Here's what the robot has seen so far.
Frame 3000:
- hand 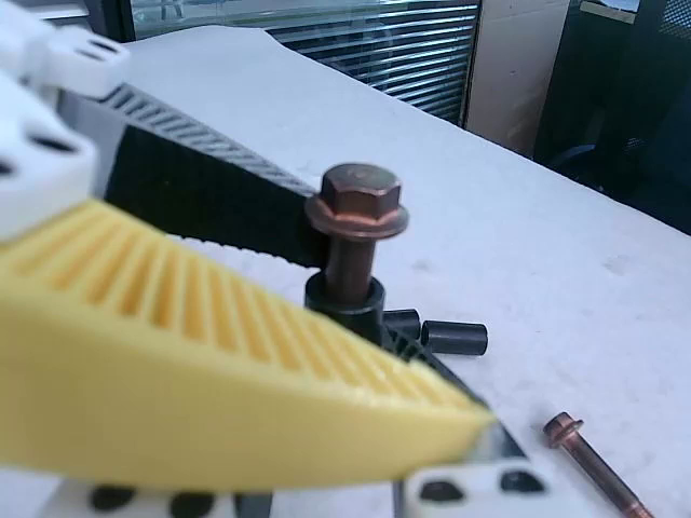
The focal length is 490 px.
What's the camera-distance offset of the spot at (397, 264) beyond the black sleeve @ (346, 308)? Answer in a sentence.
With the black sleeve @ (346, 308) set to zero depth, the spot at (397, 264) sits at 239 mm.
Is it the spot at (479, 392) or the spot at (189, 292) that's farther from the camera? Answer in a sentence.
Ranking the spot at (479, 392) and the spot at (189, 292) by depth, the farther comes out as the spot at (479, 392).
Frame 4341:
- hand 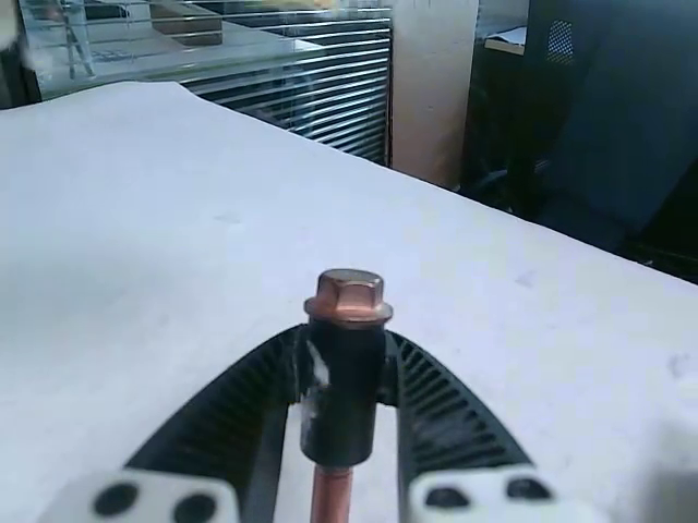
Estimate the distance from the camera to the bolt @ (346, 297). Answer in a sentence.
Along the camera's viewing axis, the bolt @ (346, 297) is 123 mm out.
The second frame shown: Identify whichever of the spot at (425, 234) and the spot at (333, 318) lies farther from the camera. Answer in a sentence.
Of the pair the spot at (425, 234) and the spot at (333, 318), the one farther out is the spot at (425, 234).
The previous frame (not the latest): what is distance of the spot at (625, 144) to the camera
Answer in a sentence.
The spot at (625, 144) sits 560 mm from the camera.
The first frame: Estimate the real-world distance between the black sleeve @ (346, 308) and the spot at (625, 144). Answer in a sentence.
The real-world distance between the black sleeve @ (346, 308) and the spot at (625, 144) is approximately 570 mm.
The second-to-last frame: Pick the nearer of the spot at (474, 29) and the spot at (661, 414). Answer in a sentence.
Depth-wise, of the spot at (474, 29) and the spot at (661, 414), the nearer is the spot at (661, 414).
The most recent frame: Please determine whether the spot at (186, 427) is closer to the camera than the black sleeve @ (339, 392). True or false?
true
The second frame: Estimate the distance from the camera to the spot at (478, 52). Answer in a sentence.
The spot at (478, 52) sits 1463 mm from the camera.
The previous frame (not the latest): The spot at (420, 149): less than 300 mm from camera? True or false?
false
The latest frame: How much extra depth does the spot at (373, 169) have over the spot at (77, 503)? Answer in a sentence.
With the spot at (77, 503) set to zero depth, the spot at (373, 169) sits at 449 mm.
